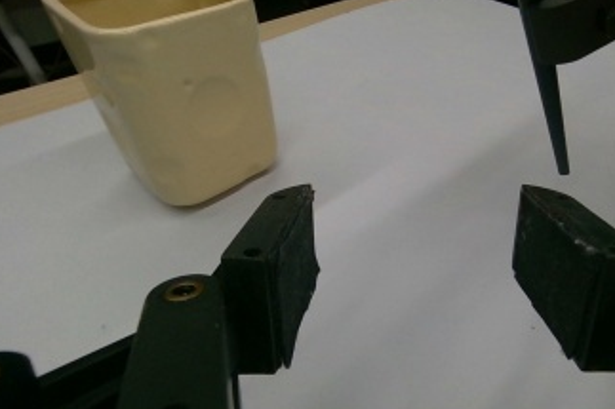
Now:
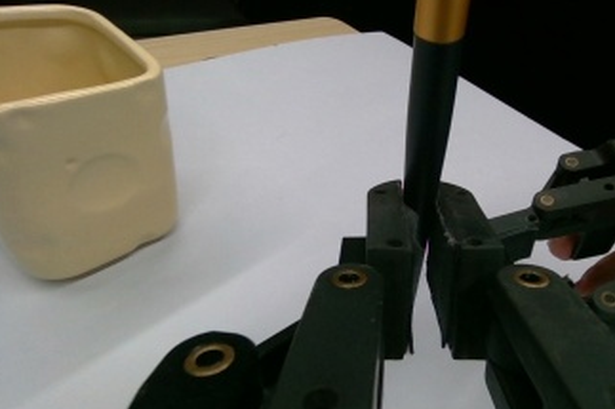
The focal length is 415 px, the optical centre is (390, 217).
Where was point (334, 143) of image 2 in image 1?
[414, 86]
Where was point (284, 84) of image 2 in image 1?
[361, 43]
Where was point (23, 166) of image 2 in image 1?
[152, 85]
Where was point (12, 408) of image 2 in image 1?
hidden
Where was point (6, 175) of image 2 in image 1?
[141, 95]
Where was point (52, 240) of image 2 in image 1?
[179, 163]
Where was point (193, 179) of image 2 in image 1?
[288, 126]
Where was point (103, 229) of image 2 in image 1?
[218, 155]
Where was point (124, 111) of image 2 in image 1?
[225, 32]
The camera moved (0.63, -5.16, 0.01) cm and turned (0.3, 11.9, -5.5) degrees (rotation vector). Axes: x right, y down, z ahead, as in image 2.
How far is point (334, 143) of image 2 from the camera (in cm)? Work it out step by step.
Same point in image 1: (414, 86)
Lens distortion: small
Without the rotation = (414, 86) rotated by (-0.3, -11.9, 5.5) degrees = (340, 86)
Parallax in y = 86 - 143 = -57 px
Pixels from centre = 86 - 217 = -131 px
Depth = (focal length · move down - pixels from centre · move ahead) / parallax = (415 · (-5.16) - (-131) · 0.01) / (-57) = (-2141.4 - (-1.31)) / (-57) = -2140.09 / (-57) = 37.5 cm
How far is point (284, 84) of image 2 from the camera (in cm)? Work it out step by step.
Same point in image 1: (361, 43)
Lens distortion: small
Without the rotation = (361, 43) rotated by (-0.3, -11.9, 5.5) degrees = (290, 34)
Parallax in y = 34 - 84 = -50 px
Pixels from centre = 34 - 217 = -183 px
Depth = (focal length · move down - pixels from centre · move ahead) / parallax = (415 · (-5.16) - (-183) · 0.01) / (-50) = (-2141.4 - (-1.83)) / (-50) = -2139.57 / (-50) = 42.8 cm
